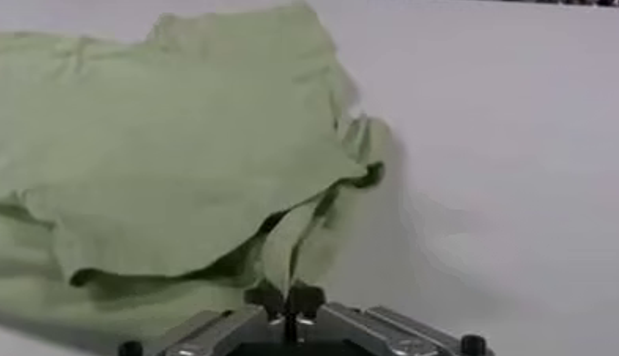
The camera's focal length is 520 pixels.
Input: By how much does the camera's distance to the spot at 293,32 exceed its distance to the spot at 352,246?
Output: I'd say 20.6 centimetres.
Input: By how much does the camera's distance to the spot at 583,77 exceed its distance to the spot at 574,330?
Output: I'd say 20.0 centimetres.
Input: What depth does the camera see the spot at 577,126 at?
Output: Close to 41.9 centimetres.
